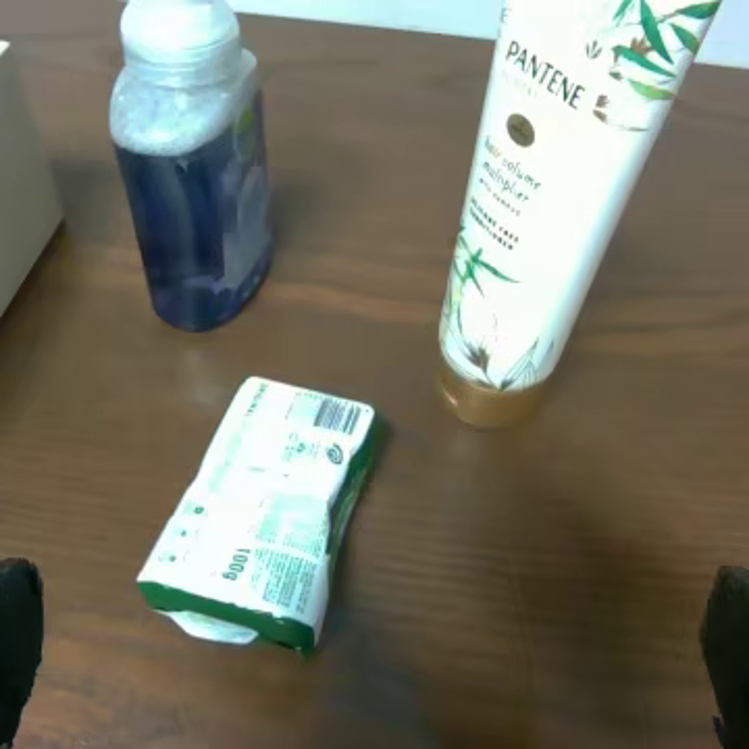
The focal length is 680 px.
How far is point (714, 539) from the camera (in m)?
0.248
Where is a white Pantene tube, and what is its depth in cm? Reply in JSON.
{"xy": [593, 59], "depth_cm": 16.5}
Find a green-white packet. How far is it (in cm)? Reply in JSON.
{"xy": [238, 569], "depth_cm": 19.7}
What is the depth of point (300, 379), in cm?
28.8
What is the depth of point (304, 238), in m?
0.354
